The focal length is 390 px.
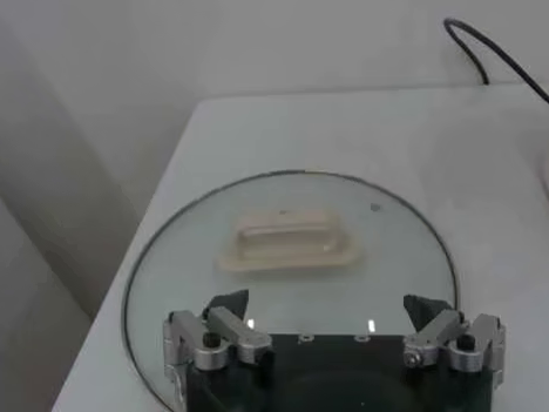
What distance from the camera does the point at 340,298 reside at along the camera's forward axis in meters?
0.31

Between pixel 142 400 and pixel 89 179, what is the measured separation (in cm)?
50.1

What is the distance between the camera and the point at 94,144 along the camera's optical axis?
0.64m

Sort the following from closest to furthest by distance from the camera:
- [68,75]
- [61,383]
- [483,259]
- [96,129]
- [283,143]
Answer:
[483,259], [283,143], [68,75], [96,129], [61,383]

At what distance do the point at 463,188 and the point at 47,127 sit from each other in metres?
0.61

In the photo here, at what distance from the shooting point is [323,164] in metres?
0.46

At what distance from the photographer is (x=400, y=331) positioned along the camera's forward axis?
0.937 feet

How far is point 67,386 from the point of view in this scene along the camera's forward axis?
29.0 cm

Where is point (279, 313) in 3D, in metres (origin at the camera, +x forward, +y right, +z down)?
(0.309, 0.005, 0.086)

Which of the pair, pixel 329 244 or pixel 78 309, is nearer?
pixel 329 244

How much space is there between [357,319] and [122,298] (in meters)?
0.20

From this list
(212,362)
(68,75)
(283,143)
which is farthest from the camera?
(68,75)

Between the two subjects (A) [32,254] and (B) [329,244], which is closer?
(B) [329,244]

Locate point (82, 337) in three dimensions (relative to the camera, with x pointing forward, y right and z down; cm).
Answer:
(76.5, -36.5, 25.1)

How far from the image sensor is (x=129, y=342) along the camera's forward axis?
0.992ft

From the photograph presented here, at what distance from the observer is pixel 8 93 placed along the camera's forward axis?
1.944 ft

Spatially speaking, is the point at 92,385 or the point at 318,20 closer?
the point at 92,385

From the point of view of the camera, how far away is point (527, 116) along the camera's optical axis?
1.632 ft

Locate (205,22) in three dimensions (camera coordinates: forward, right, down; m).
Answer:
(0.541, -0.094, -0.253)

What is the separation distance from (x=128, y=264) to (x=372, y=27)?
445mm

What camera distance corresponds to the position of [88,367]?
298mm

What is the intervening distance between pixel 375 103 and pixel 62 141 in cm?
49.4

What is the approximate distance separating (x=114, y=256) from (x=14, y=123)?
11.50 inches
